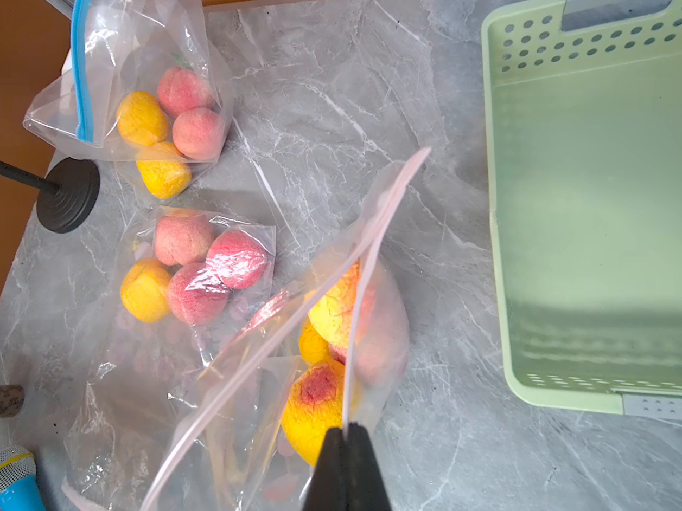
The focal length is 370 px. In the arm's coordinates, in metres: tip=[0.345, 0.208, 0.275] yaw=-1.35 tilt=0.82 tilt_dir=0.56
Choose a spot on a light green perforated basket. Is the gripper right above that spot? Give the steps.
Light green perforated basket: pixel (655, 193)
Where the gripper would land: (445, 387)
Gap right in the image ≈ 0.184 m
Gap up in the image ≈ 0.150 m
Image right, in the arm's axes = (cos(yaw), sin(yaw)) = (cos(-1.35), sin(-1.35)) = (0.219, -0.976)
Image up, in the arm's axes = (-sin(yaw), cos(yaw)) = (0.976, 0.219)
Move = gap right * image right + gap up * image up = 0.184 * (0.219, -0.976) + 0.150 * (0.976, 0.219) = (0.187, -0.147) m
New position = tip + move = (0.345, 0.208) + (0.187, -0.147) = (0.532, 0.061) m
Length of the move = sqrt(0.187^2 + (-0.147)^2) = 0.238 m
Lined up (within 0.02 m)? 0.238 >= 0.02, so no
